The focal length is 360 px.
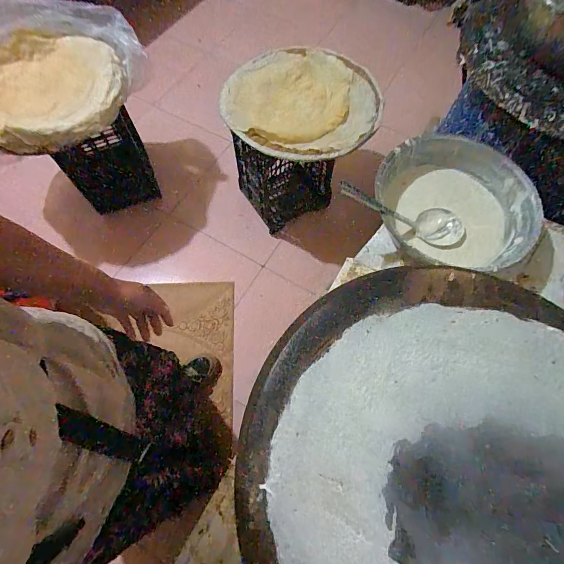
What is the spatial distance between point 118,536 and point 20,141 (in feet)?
3.522

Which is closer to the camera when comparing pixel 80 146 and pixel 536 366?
pixel 536 366

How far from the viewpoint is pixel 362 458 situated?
43.1 cm

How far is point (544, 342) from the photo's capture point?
48.6 centimetres

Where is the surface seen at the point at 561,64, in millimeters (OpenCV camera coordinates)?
(585, -456, 725)

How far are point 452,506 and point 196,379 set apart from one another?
3.134ft

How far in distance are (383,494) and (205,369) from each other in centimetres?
93.5

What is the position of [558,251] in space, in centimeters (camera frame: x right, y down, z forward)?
(68.2, -7.7, 86.8)

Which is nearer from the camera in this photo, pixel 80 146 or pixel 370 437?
pixel 370 437

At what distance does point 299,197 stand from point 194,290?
1.967ft

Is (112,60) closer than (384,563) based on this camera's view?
No

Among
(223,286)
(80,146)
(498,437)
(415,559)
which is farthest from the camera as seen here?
(223,286)

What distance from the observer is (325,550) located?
15.87 inches

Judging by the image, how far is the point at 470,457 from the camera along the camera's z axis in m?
0.428

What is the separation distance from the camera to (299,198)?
1.555 m

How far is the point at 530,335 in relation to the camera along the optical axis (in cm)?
49.0

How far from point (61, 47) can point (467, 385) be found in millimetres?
1511

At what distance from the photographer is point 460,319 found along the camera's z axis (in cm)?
49.7

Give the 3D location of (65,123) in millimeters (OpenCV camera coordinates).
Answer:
(-650, -477, 1067)

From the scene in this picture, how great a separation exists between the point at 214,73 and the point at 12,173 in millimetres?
1091

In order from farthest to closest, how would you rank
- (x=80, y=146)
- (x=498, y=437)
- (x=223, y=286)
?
(x=223, y=286)
(x=80, y=146)
(x=498, y=437)

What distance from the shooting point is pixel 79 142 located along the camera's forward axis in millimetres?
1103

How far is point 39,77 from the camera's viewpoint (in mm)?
1173
